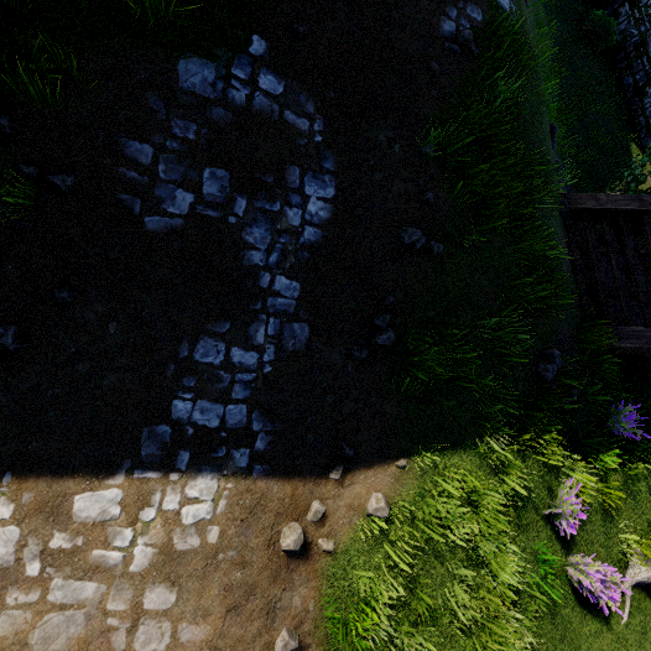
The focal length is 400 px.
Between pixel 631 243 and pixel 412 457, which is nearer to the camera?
pixel 412 457

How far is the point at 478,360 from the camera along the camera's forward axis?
537cm

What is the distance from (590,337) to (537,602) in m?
4.15

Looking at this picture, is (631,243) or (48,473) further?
(631,243)

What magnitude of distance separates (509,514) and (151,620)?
15.4 ft

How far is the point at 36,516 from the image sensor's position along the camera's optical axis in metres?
3.83

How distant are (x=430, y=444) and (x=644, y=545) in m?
4.63

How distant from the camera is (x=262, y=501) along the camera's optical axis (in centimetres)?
472

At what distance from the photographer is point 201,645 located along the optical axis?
4191 millimetres

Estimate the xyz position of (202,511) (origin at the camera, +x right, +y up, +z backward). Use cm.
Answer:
(-134, -201, -441)

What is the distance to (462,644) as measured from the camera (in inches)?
214

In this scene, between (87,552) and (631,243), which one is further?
(631,243)

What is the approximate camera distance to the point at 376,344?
5.16m

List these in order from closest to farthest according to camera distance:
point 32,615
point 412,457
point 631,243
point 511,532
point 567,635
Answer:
point 32,615
point 412,457
point 511,532
point 567,635
point 631,243

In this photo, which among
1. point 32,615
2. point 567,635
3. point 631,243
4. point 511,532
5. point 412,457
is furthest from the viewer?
point 631,243

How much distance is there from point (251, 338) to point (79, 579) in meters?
2.81

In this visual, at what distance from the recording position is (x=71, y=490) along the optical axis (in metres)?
3.96

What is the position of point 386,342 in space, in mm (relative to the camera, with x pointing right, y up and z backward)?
(790, -200, -5118)

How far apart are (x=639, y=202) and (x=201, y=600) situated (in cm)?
1036

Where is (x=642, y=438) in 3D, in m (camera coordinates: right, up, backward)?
(5.98, -2.11, -7.55)

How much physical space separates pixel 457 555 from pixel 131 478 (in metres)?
4.24

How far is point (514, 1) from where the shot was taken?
6.76 metres

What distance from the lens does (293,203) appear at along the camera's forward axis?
478cm
